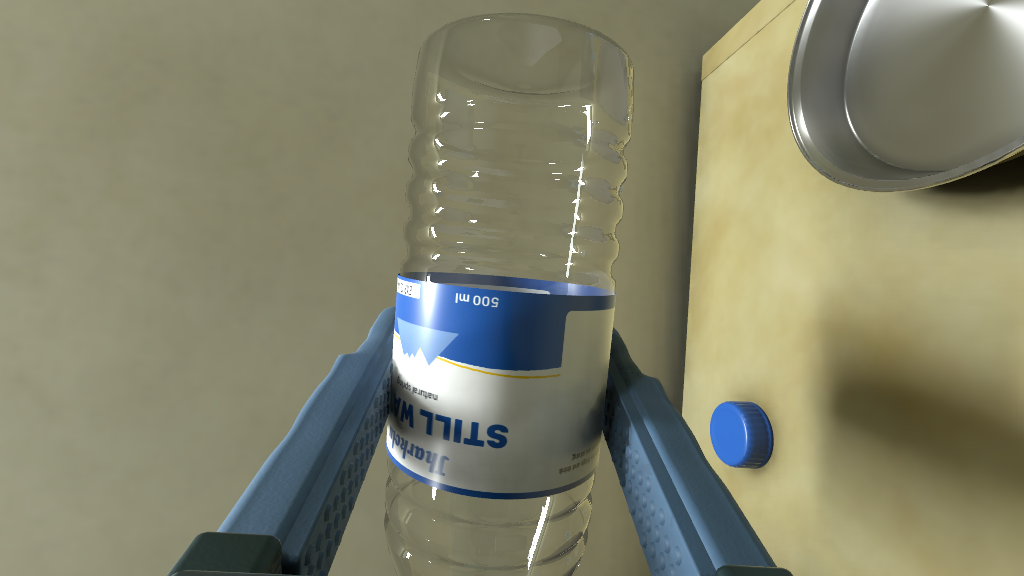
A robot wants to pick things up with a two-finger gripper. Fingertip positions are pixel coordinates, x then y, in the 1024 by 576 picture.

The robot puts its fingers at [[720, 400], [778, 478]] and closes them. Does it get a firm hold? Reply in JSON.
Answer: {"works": true}

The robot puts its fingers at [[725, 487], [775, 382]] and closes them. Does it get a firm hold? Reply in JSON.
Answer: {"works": true}

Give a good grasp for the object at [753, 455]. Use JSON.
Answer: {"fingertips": [[741, 380], [751, 493]]}

